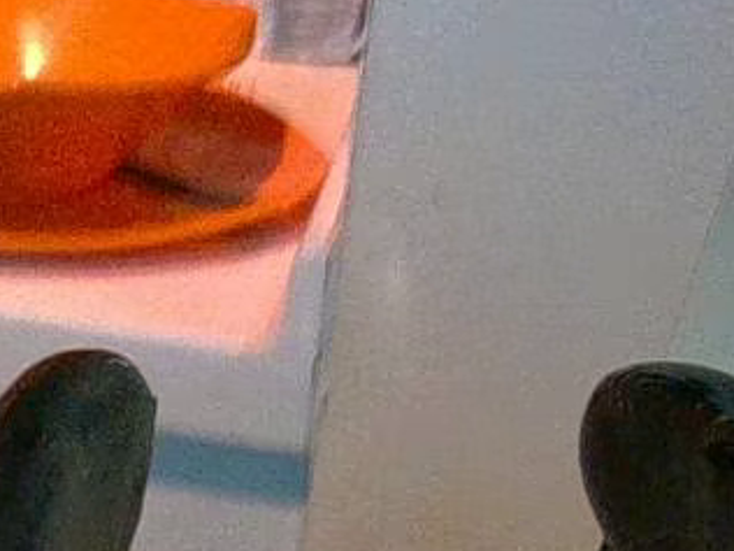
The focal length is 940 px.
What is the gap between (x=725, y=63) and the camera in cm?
20.9

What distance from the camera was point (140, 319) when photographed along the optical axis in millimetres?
270

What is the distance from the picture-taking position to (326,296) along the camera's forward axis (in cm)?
25.2

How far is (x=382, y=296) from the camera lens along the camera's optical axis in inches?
9.81

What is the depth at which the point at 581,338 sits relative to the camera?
0.245 metres

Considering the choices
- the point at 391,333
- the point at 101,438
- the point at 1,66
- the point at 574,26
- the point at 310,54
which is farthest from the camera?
the point at 310,54

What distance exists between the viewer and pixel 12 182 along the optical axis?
0.289 metres

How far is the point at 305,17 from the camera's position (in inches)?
21.19

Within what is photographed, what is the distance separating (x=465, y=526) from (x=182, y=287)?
0.112 metres

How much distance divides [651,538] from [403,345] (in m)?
0.164

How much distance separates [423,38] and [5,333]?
0.144 meters

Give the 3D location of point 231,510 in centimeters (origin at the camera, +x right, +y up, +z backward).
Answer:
(-4.3, -7.5, -29.2)

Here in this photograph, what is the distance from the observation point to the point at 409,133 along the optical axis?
0.747 ft

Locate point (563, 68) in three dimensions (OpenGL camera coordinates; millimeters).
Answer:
(43, 46, -215)

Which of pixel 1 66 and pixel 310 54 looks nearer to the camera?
pixel 1 66

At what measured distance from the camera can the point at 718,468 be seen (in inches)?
3.16

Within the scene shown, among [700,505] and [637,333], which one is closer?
[700,505]

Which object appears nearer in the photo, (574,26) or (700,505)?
(700,505)

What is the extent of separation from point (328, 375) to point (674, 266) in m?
0.095

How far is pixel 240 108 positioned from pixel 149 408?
0.316 meters

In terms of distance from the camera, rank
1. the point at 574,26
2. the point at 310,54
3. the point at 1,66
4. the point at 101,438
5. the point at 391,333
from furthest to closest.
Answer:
the point at 310,54 > the point at 1,66 > the point at 391,333 > the point at 574,26 > the point at 101,438

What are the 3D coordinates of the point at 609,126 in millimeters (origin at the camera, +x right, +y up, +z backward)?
(55, 33, -219)

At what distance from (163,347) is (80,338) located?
2.5 centimetres
